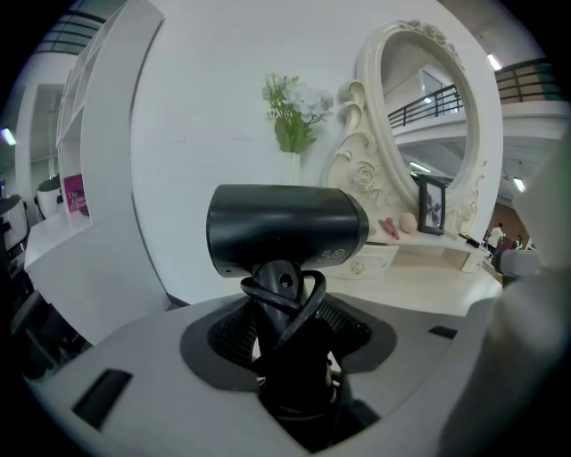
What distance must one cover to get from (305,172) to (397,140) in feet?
0.850

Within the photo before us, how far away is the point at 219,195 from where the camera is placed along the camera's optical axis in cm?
9.4

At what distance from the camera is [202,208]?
0.422 metres

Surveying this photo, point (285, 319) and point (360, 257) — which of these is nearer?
point (285, 319)

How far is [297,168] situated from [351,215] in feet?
0.664

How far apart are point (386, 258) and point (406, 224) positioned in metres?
0.101

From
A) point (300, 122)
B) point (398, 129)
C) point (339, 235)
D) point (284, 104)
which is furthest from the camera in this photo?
point (398, 129)

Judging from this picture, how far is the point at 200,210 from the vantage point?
0.425 meters

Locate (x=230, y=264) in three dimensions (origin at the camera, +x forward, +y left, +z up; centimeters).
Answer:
(9.4, 4.2, -2.8)

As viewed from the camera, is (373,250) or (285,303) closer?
(285,303)

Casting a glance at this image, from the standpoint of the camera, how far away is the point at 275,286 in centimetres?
8.7

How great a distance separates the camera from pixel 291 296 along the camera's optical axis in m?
0.086

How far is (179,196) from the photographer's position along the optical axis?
0.415m

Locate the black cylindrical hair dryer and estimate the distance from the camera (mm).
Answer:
(286, 228), 95 mm

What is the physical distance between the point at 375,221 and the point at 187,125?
2.010 feet

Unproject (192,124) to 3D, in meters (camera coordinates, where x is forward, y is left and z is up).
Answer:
(0.316, 0.305, 0.331)

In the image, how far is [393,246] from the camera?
0.682 feet

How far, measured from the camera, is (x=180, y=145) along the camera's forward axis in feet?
1.129
